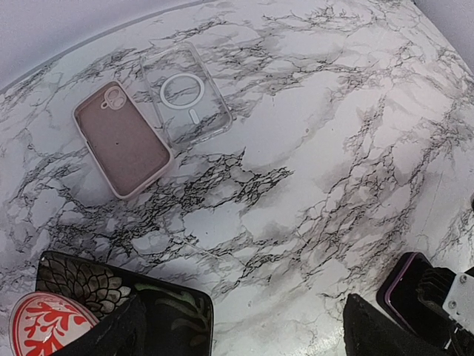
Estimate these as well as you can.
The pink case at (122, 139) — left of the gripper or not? yep
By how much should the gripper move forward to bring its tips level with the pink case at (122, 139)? around 0.196 m
